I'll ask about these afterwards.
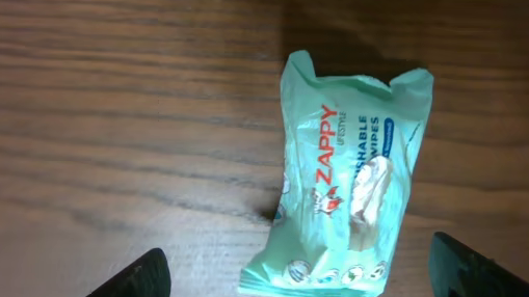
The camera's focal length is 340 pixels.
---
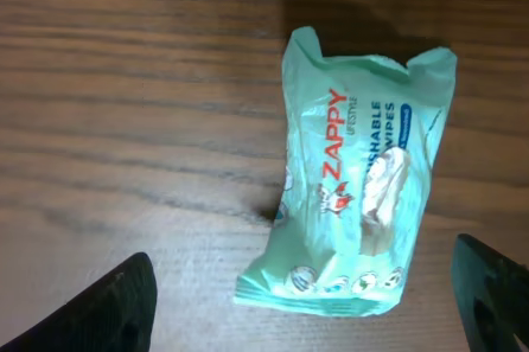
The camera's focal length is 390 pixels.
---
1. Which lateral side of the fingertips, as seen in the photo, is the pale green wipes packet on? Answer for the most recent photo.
right
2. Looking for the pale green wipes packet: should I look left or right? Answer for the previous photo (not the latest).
right
